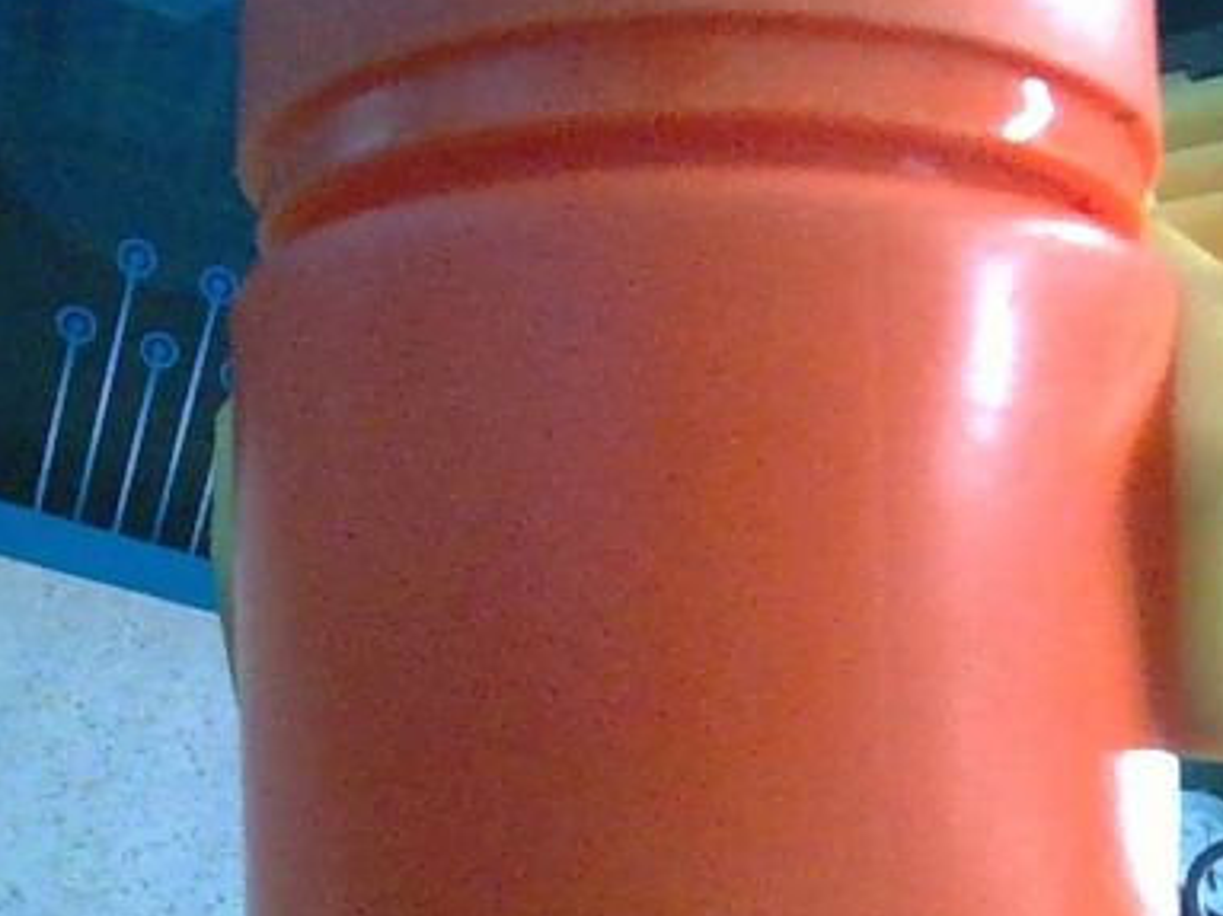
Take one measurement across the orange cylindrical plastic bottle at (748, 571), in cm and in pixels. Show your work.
Actual size ≈ 4.4 cm
Edge pixels: (237, 571), (1160, 571)
Apparent size = 1160 - 237 = 923 px
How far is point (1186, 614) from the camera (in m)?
0.063
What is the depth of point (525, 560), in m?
0.048
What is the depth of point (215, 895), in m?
0.417
